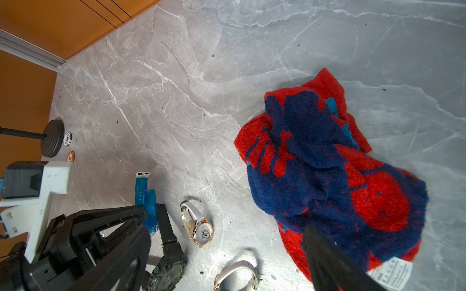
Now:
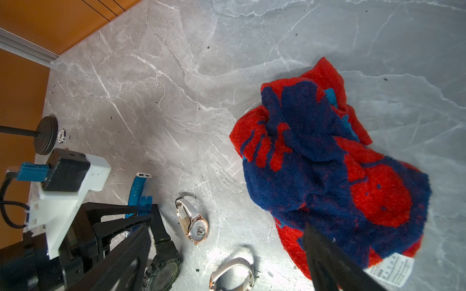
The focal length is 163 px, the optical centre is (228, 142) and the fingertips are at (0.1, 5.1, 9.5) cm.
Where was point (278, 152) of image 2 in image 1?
[282, 159]
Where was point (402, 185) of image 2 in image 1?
[400, 191]
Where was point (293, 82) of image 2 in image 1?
[295, 91]
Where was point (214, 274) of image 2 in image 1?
[219, 277]
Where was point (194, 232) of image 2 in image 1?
[199, 235]
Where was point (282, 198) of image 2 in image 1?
[285, 203]
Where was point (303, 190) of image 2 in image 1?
[305, 196]
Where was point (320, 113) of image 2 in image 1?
[321, 122]
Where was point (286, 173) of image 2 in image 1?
[289, 178]
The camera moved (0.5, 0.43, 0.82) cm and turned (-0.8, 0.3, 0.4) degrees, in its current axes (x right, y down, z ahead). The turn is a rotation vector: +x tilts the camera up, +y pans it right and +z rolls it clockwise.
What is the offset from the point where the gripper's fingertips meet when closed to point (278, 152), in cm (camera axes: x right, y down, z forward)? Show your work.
In image 1: (282, 159)
Lens distortion: small
With the camera's turn undone = (282, 159) rotated by (0.8, -0.3, -0.4) degrees = (281, 156)
Parallax in y = 156 − 152 = 4 px, too small to triangulate
Depth by eye ≈ 16.3 cm
Right of the camera = (x − centre x) × depth ÷ focal length = (278 − 228) × 16.3 ÷ 163 = 5.0 cm
Down from the camera = (y − centre y) × depth ÷ focal length = (152 − 142) × 16.3 ÷ 163 = 1.0 cm
Offset = (right, down, depth) − fingertips = (5.0, 1.0, 16.3) − (0.1, 5.1, 9.5) = (4.9, -4.1, 6.8) cm
Between the fingers? no
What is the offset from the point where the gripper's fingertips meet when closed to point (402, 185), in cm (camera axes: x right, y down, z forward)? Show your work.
In image 1: (400, 191)
Lens distortion: small
With the camera's turn undone = (400, 191) rotated by (0.8, -0.3, -0.4) degrees = (398, 187)
Parallax in x = 398 − 402 = -4 px, too small to triangulate
Depth by eye ≈ 14.6 cm
Right of the camera ≈ 15.6 cm
Down from the camera ≈ 3.6 cm
Offset = (right, down, depth) − fingertips = (15.6, 3.6, 14.6) − (0.1, 5.1, 9.5) = (15.5, -1.5, 5.1) cm
Between the fingers? no
